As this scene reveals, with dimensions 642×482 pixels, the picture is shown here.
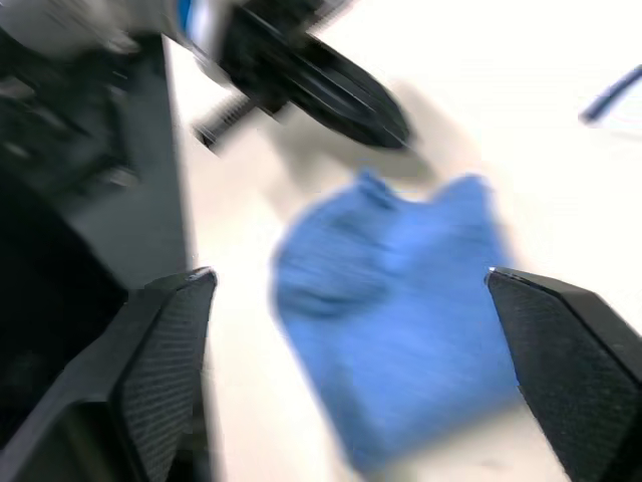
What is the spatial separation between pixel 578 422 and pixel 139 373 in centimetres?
7.4

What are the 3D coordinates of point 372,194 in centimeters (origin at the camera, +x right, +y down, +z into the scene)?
(2.6, -2.2, 19.9)

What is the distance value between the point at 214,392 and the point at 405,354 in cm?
8.9

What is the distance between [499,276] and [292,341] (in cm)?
10.1

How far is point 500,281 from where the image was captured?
0.10 metres

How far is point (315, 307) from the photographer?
17.3 cm

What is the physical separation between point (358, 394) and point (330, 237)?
7.2 cm

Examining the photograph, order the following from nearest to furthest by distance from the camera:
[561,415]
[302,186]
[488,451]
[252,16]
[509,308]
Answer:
[561,415], [509,308], [488,451], [252,16], [302,186]

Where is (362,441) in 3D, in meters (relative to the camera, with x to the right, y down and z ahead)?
(0.015, 0.075, 0.144)

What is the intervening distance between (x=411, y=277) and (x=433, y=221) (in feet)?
0.10

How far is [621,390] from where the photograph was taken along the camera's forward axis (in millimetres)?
58

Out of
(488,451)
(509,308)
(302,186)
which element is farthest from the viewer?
(302,186)

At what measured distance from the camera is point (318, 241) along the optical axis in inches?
7.42

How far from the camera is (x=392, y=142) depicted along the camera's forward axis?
181 millimetres

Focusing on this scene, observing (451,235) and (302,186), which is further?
(302,186)

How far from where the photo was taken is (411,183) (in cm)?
20.6

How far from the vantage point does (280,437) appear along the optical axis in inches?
6.31

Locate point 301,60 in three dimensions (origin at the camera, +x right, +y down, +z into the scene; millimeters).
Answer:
(-10, -85, 188)

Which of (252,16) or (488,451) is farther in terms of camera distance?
(252,16)

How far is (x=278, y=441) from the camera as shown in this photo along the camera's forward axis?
16.0 cm

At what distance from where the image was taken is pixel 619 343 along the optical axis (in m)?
0.06

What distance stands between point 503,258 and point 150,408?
0.480 ft

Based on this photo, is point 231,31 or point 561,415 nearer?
point 561,415
